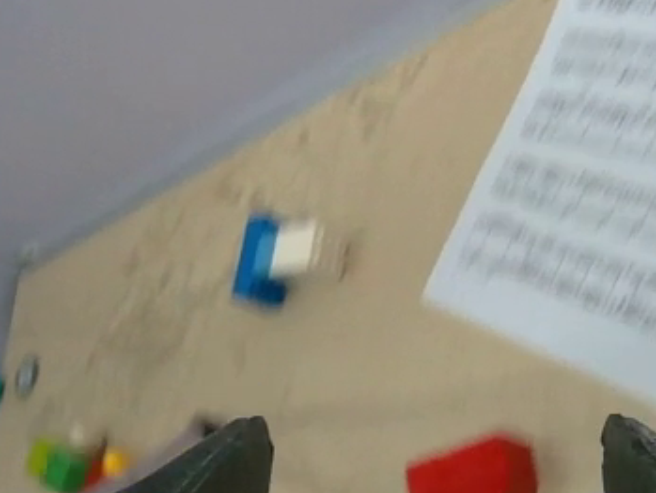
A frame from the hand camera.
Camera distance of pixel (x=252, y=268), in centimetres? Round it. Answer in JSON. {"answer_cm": 60}
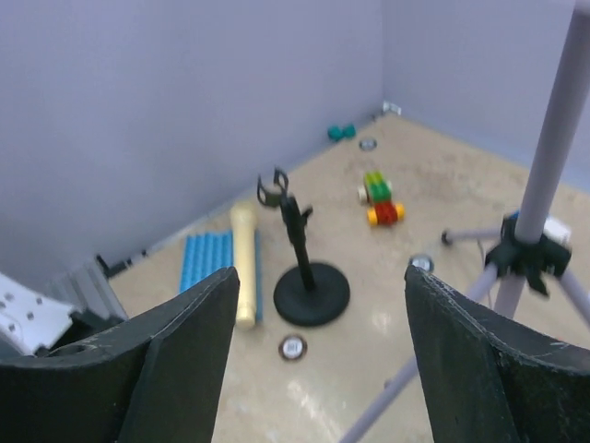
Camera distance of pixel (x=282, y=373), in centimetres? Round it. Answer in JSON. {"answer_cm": 52}
